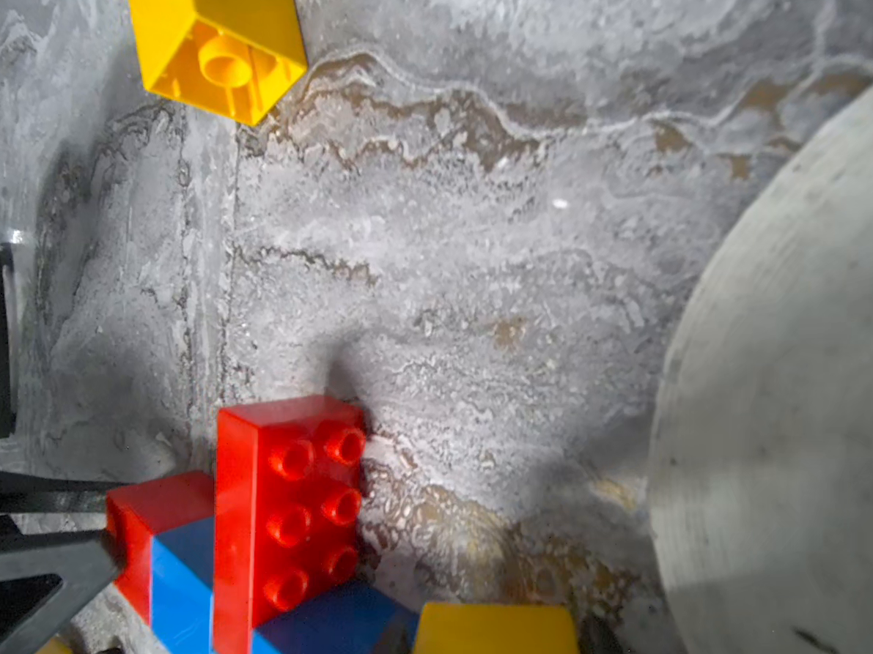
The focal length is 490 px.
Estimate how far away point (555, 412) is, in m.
0.107
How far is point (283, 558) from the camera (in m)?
0.125
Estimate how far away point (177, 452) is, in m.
0.212
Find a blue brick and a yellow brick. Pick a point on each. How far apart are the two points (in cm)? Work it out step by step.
Blue brick: at (310, 650), depth ≈ 11.6 cm
Yellow brick: at (222, 56), depth ≈ 13.3 cm
Difference in the image plane ≈ 14.4 cm
Depth difference = 13.3 - 11.6 = 1.7 cm
Straight-line distance = √(difference in the image plane² + depth difference²) = √(14.4² + 1.7²) = 14.5 cm
